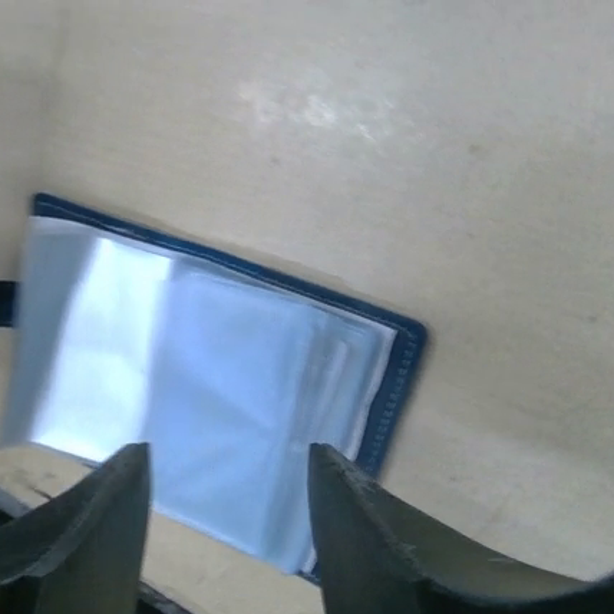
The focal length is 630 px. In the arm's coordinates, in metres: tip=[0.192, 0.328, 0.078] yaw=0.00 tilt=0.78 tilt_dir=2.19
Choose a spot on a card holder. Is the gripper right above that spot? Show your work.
Card holder: pixel (218, 372)
Where the gripper would land: (331, 395)
Gap right in the picture ≈ -0.038 m
Gap up in the picture ≈ 0.005 m
Picture right, in the arm's axes = (cos(yaw), sin(yaw)) = (cos(0.00), sin(0.00)) = (1.000, 0.000)
Picture up, in the arm's axes = (-sin(yaw), cos(yaw)) = (0.000, 1.000)
Move = gap right × picture right + gap up × picture up = -0.038 × (1.000, 0.000) + 0.005 × (0.000, 1.000) = (-0.038, 0.005) m
Goal = tip + move = (0.192, 0.328) + (-0.038, 0.005) = (0.154, 0.333) m
Distance to move = √((-0.038)² + 0.005²) = 0.038 m
Lined up (within 0.02 m)? 0.038 ≥ 0.02, so no
